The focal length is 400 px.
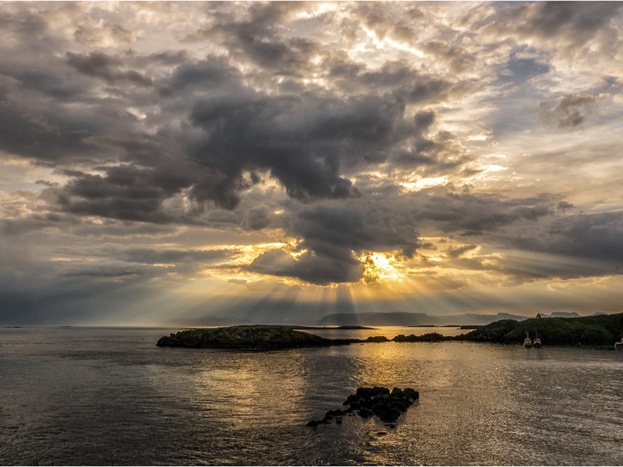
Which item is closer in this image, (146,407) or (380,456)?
(380,456)

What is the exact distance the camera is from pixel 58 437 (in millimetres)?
37671

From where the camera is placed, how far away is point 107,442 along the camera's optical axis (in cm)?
3593

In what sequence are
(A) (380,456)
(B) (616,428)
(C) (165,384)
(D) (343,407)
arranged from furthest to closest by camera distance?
1. (C) (165,384)
2. (D) (343,407)
3. (B) (616,428)
4. (A) (380,456)

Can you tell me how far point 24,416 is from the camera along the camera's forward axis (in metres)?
45.8

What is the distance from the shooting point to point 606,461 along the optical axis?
30405 millimetres

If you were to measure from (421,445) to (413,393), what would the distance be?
18984mm

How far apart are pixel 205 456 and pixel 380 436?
15.7 metres

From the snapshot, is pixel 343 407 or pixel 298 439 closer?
pixel 298 439

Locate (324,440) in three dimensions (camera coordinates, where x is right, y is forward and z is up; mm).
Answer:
(1173, 35477, -18624)

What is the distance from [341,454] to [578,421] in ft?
90.2

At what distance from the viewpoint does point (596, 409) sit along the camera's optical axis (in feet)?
150

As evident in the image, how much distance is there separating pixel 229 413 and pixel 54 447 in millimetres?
16781

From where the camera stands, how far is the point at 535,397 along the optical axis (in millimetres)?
53253

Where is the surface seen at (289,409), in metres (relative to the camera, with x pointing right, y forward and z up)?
(-2.51, 46.87, -20.96)

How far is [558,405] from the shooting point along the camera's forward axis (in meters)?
48.5

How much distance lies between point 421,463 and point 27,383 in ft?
225

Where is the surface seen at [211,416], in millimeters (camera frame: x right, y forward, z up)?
(-11047, 44292, -20434)

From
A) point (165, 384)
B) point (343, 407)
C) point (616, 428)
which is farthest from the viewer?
point (165, 384)

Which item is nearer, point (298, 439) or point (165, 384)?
point (298, 439)

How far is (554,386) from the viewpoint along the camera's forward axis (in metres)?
61.5

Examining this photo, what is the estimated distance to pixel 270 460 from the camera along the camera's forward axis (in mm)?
31033

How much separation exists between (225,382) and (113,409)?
829 inches
